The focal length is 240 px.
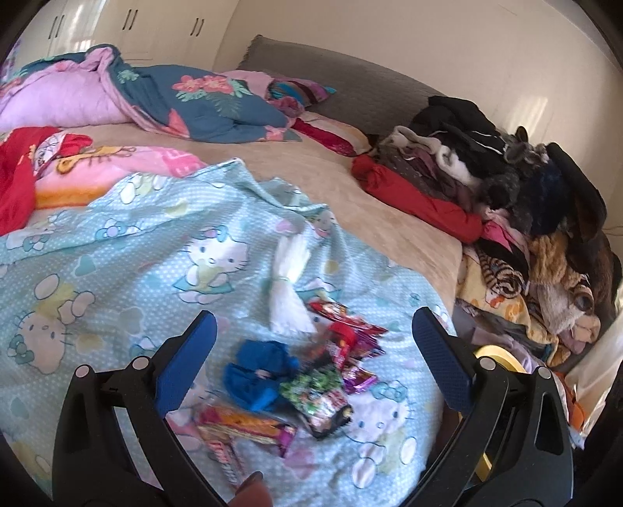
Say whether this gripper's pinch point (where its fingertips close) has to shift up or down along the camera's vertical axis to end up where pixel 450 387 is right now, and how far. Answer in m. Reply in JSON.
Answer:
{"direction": "down", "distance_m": 0.018}

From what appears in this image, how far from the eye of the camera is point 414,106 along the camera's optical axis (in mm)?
1156

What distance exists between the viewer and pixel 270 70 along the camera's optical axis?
59.01 inches

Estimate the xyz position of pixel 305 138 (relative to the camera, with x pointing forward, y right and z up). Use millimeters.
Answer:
(1107, -28, 544)

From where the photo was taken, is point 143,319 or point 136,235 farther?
point 136,235

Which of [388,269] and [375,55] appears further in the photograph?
[375,55]

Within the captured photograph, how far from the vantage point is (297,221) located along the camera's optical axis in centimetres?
39.6

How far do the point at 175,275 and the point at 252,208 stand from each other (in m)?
0.171

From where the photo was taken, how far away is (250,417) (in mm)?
143

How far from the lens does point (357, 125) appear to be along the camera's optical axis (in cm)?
133.1

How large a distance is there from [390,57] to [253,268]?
180.6 centimetres

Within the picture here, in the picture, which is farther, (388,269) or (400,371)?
(388,269)

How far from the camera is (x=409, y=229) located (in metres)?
0.641

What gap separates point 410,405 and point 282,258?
240 mm

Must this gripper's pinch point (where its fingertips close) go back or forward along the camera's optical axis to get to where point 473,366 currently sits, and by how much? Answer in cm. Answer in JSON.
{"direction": "back", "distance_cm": 6.7}

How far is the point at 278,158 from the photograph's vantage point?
2.369ft

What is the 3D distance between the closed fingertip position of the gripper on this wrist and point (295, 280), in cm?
16.8

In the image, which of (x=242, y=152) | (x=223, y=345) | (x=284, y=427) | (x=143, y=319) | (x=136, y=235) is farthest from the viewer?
(x=242, y=152)

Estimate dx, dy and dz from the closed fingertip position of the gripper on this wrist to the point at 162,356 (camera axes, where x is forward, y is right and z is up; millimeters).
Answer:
(-62, -54, -5)

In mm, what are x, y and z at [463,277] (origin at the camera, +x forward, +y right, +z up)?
(761, 569, -110)

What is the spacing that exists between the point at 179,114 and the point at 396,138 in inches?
30.78

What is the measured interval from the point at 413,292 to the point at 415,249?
220 millimetres

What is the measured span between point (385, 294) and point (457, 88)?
1615 mm

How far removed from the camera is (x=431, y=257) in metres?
0.549

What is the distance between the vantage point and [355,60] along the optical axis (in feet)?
4.196

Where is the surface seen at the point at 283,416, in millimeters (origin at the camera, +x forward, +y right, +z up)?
(165, -24, -143)

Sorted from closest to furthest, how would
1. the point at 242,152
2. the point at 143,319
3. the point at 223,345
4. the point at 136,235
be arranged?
the point at 143,319
the point at 223,345
the point at 136,235
the point at 242,152
